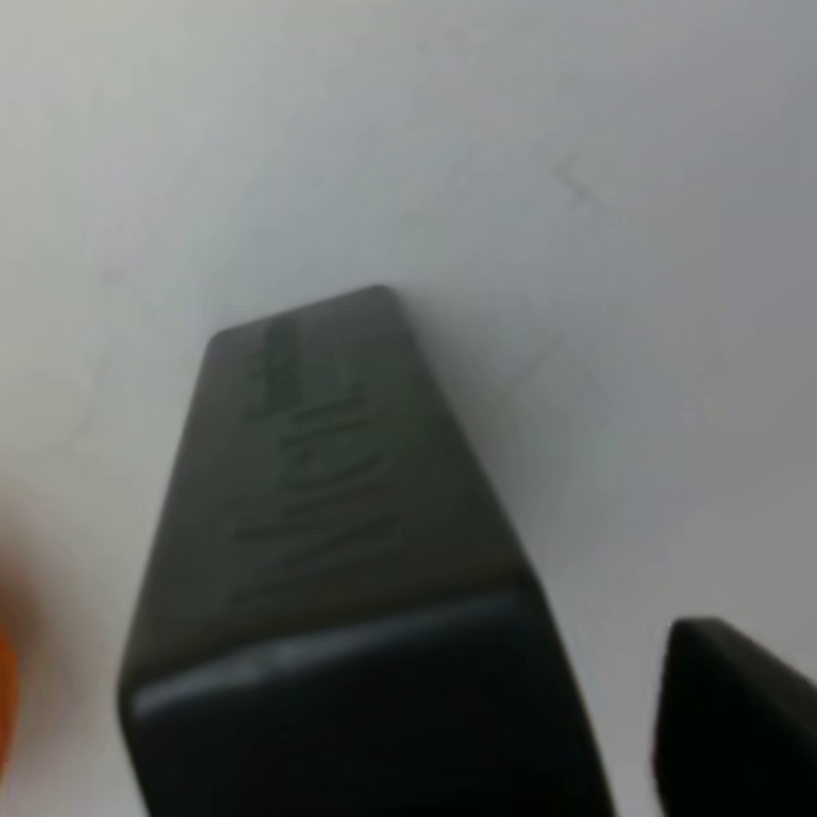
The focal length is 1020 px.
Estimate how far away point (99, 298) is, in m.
0.166
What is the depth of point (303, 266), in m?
0.165
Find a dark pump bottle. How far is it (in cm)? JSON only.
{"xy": [332, 513], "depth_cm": 9.2}
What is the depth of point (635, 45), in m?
0.154
